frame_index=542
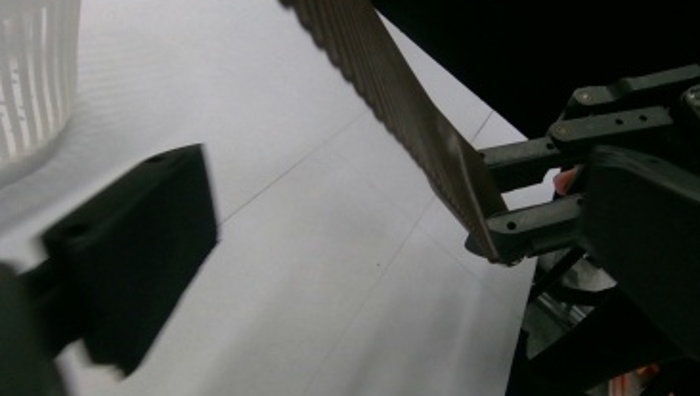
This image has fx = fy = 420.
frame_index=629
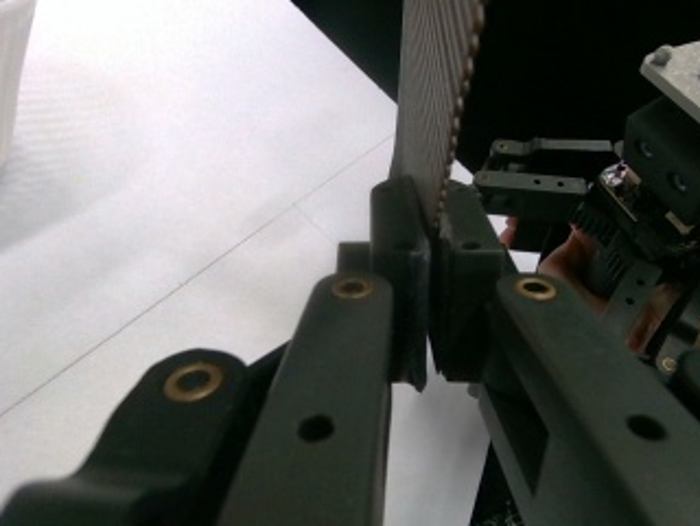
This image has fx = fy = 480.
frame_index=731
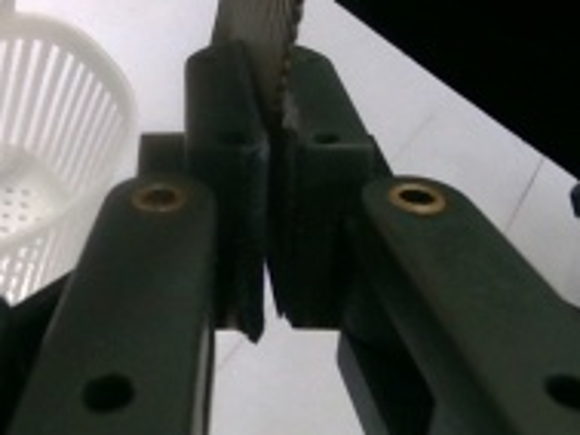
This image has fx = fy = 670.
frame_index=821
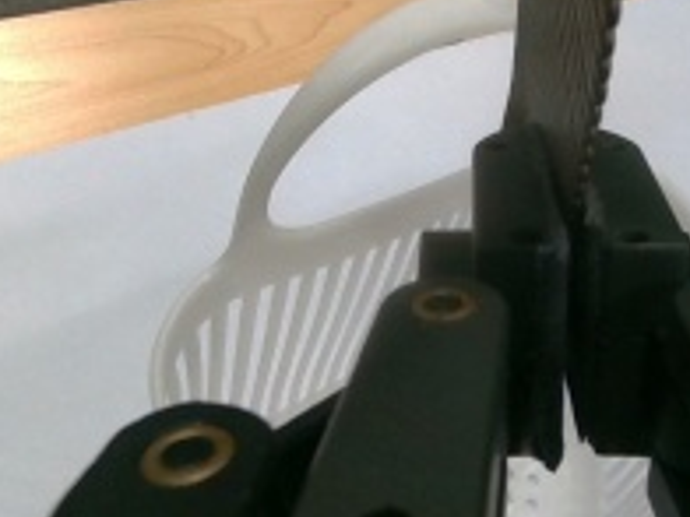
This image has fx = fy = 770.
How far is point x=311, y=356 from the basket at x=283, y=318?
0.028m

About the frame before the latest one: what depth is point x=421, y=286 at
0.069m

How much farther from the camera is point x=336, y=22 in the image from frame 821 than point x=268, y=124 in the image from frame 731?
0.311m

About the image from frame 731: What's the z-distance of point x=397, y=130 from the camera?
0.515m

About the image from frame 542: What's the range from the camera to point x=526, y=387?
0.331m

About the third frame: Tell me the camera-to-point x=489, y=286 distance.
0.069m

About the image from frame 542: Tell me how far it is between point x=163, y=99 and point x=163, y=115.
0.013m

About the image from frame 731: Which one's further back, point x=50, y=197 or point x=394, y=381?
point x=50, y=197

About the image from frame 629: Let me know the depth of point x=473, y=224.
0.093m

